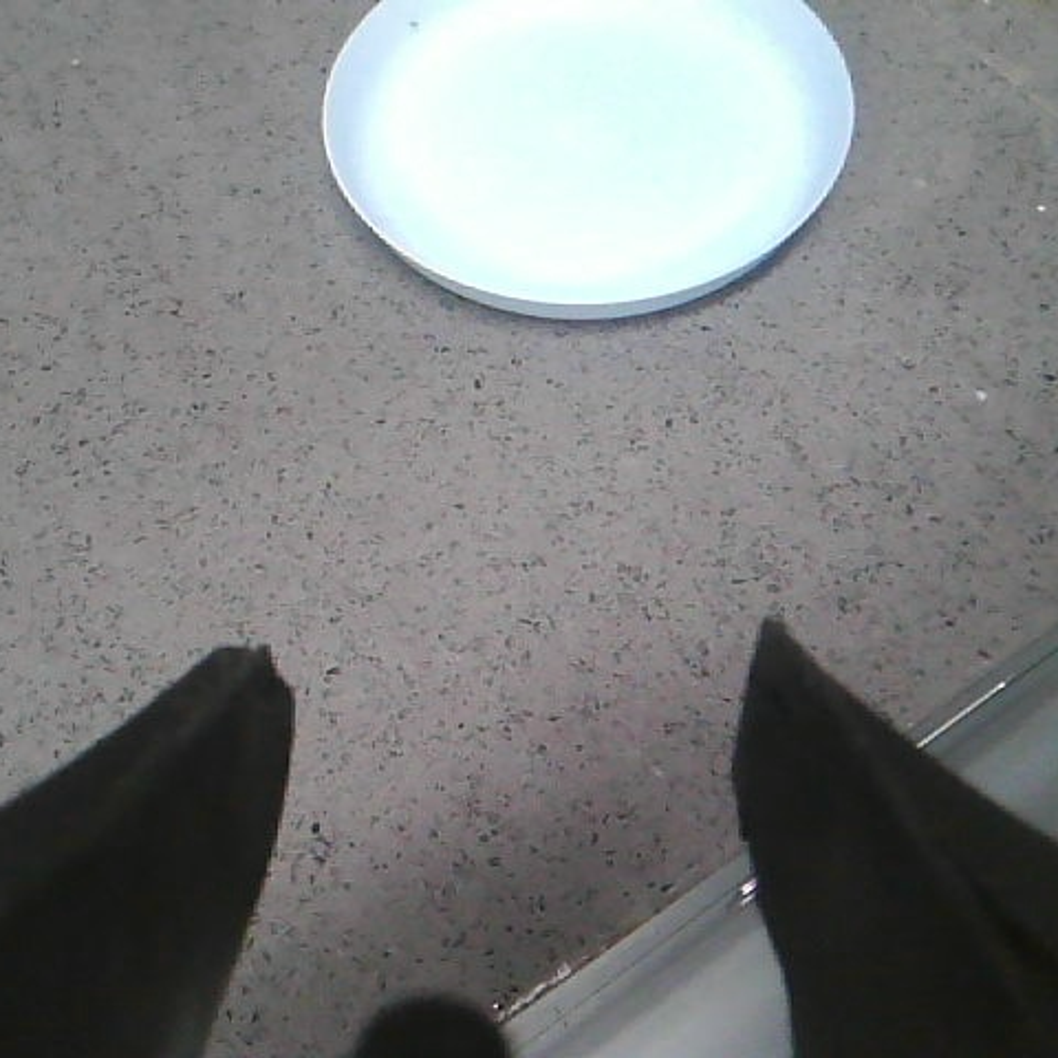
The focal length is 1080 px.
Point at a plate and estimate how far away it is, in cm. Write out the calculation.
Position in the image: (567, 159)
Edge pixels: (329, 159), (843, 159)
Size in pixels = 843 - 329 = 514 px
True size ~ 17.3 cm
Distance = focal length * true size / size in pixels = 1080 * 17.3 / 514 = 36.4 cm
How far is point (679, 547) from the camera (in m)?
0.313
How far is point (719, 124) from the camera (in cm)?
38.9
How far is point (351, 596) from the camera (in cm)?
31.0
